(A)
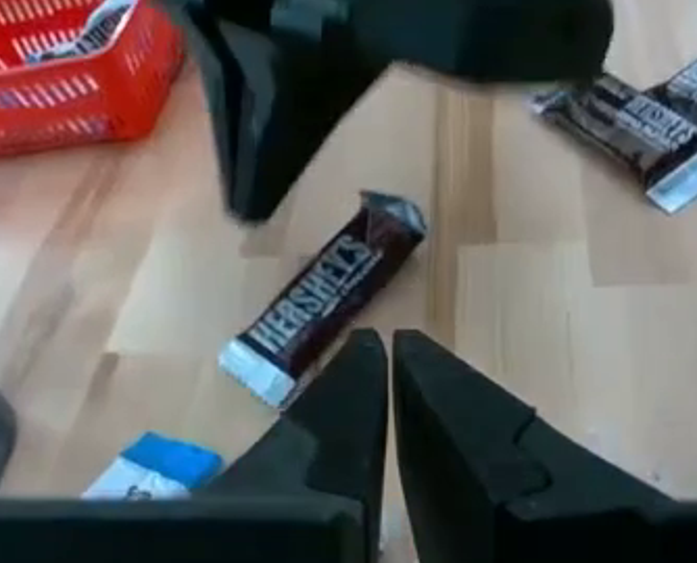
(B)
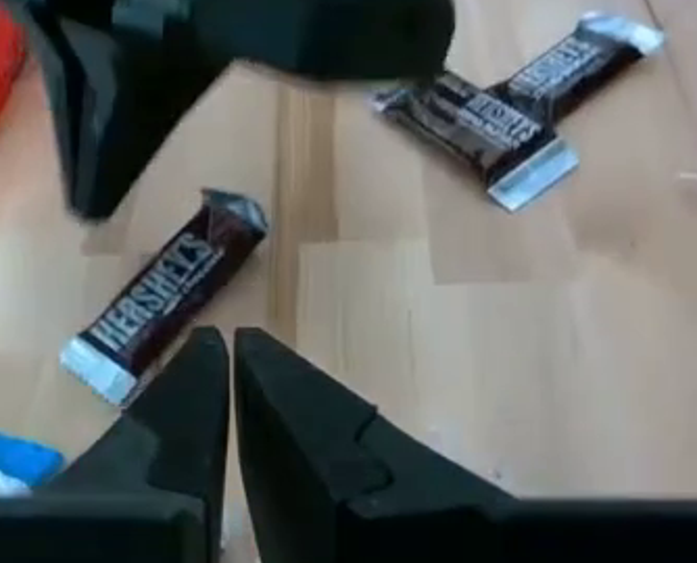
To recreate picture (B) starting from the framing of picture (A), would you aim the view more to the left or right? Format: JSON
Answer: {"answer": "right"}
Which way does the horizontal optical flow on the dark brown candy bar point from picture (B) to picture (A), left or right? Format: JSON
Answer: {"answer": "right"}
